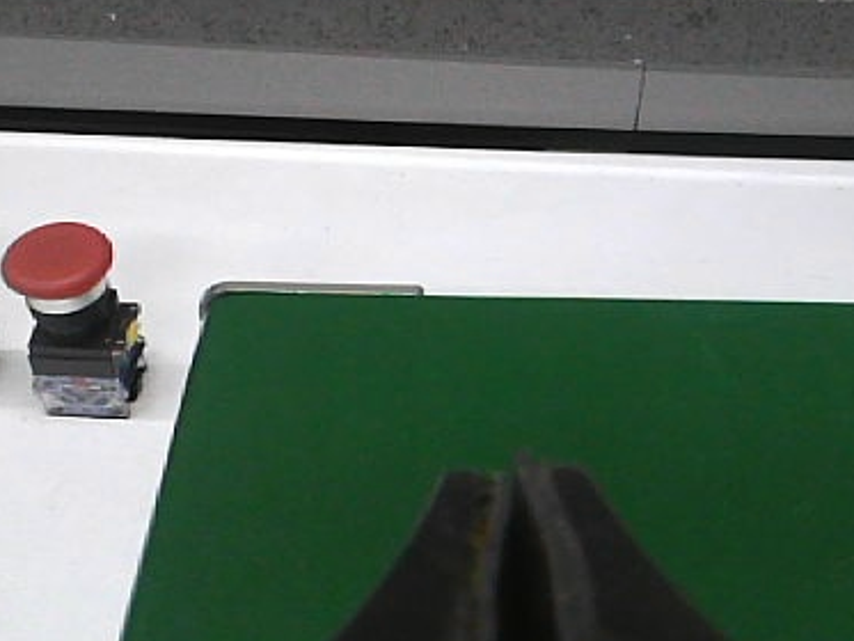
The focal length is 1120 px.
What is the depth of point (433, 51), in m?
0.55
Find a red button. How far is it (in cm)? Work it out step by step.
Position in the image: (62, 257)
Edges: (3, 260), (111, 260)
Apparent size = 111 − 3 = 108 px
Actual size ≈ 3.7 cm
Depth = focal length × actual size / apparent size = 1120 × 3.7 / 108 = 38.4 cm
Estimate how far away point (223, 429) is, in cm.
36.0
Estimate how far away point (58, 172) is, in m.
0.56
